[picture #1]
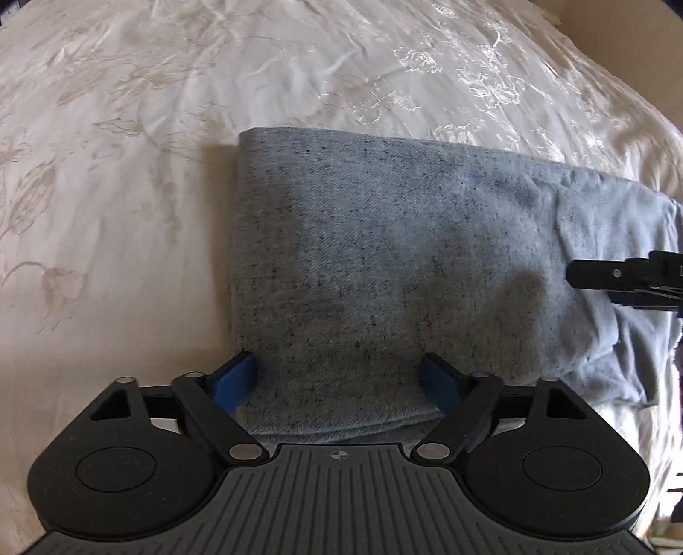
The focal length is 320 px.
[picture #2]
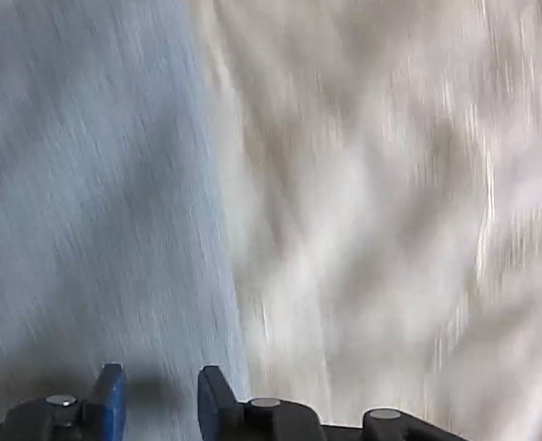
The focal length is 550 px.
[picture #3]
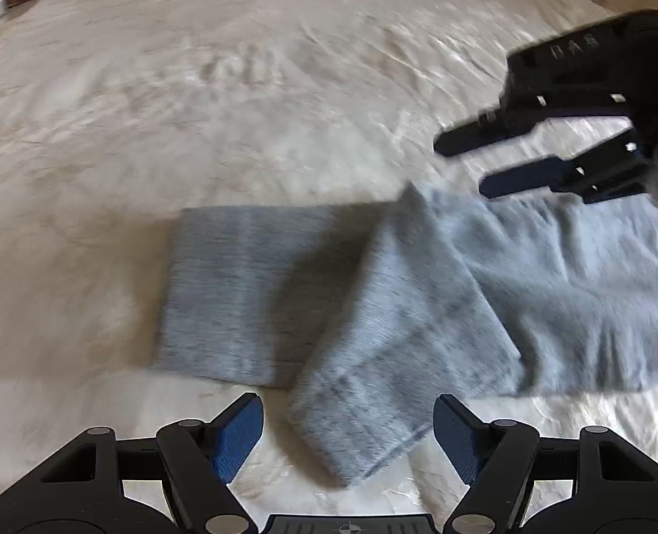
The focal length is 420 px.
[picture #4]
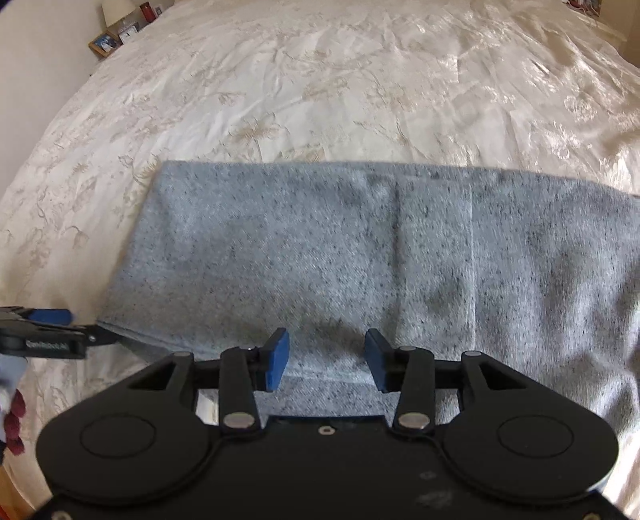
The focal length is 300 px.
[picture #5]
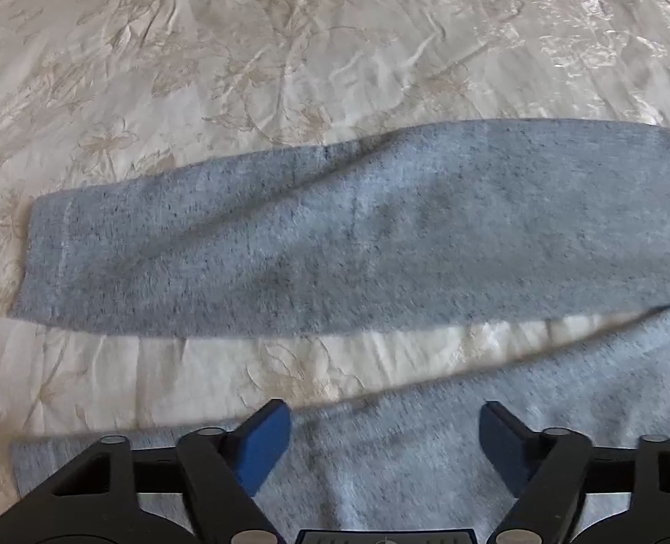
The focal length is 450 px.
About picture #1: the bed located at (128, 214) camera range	14.1 cm
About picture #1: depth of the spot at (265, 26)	22.3 cm
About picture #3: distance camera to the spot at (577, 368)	21.7 cm
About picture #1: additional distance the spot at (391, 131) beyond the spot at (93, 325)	7.2 cm
